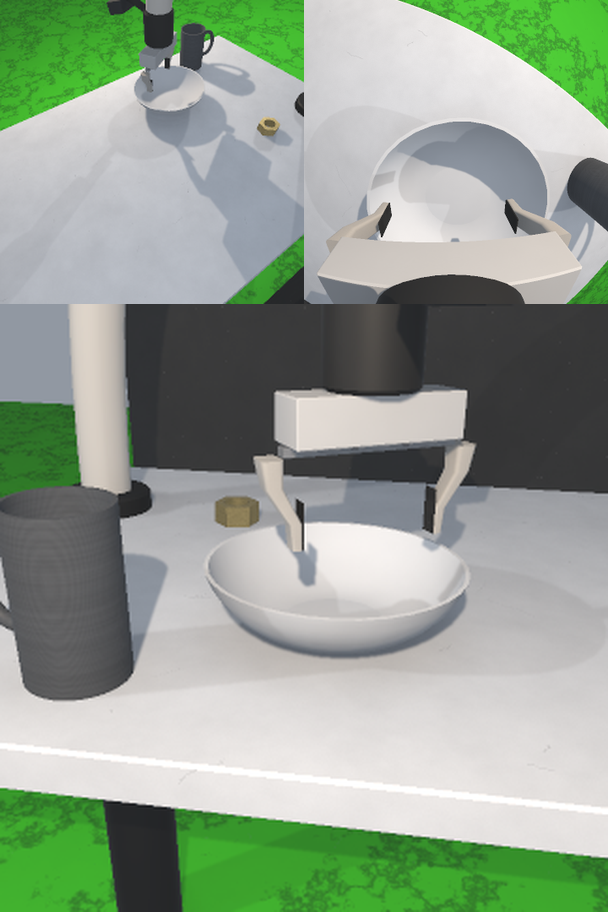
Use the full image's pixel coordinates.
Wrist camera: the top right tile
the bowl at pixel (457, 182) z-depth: 218 mm
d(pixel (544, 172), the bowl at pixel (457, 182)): 92 mm
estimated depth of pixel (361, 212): 226 mm
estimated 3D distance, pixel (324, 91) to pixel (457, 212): 211 mm
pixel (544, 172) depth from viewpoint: 174 mm
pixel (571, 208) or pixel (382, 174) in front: pixel (382, 174)
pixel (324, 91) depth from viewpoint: 194 mm
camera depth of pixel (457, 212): 226 mm
